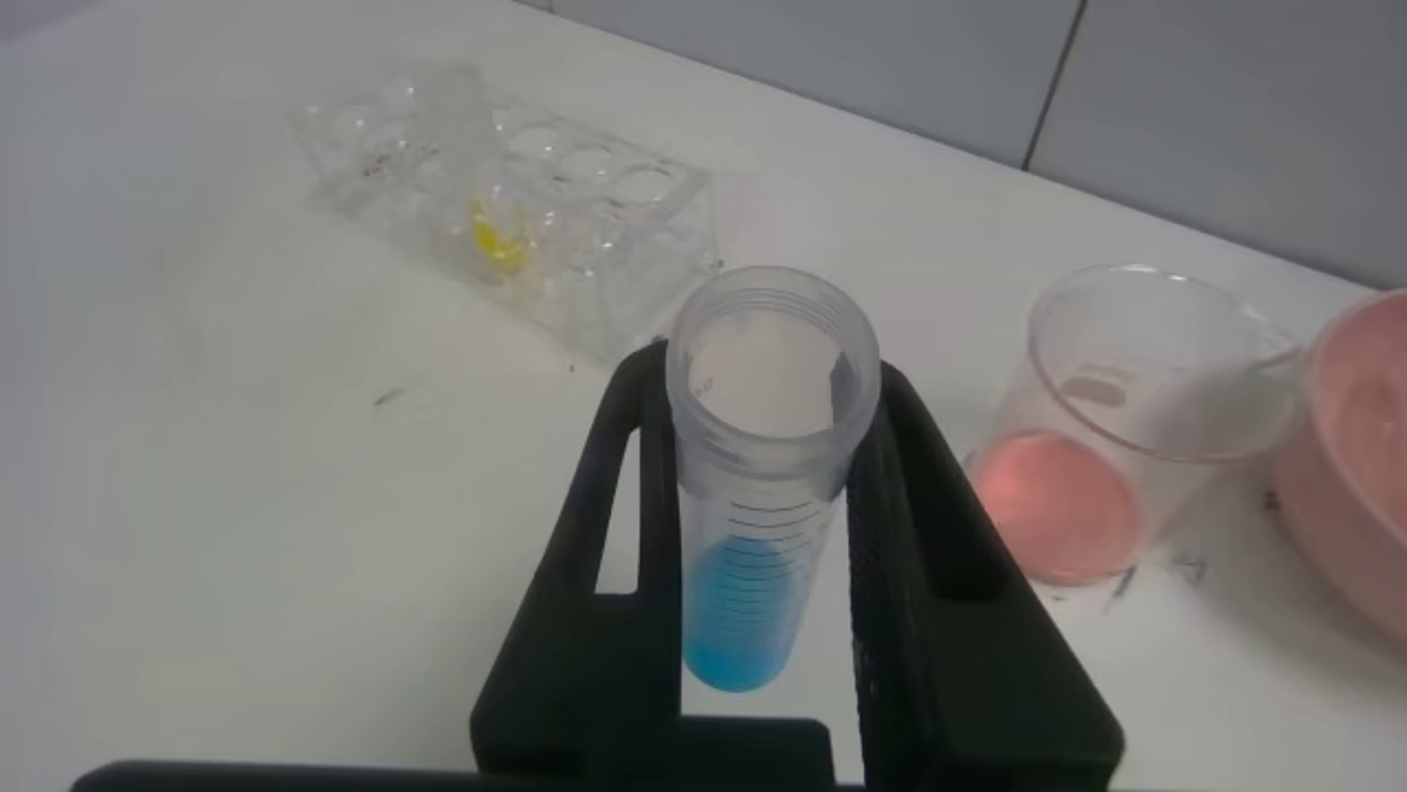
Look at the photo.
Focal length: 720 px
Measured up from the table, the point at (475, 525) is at 0 inches.
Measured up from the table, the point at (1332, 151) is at 2 inches.
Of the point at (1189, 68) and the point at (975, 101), the point at (1189, 68) is higher.
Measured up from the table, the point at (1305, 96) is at 3 inches.
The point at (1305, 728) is 0 inches above the table.
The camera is 11 inches above the table.
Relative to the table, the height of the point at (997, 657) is 8 inches.
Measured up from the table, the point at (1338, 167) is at 2 inches.
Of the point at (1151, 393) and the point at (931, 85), the point at (931, 85) is lower.
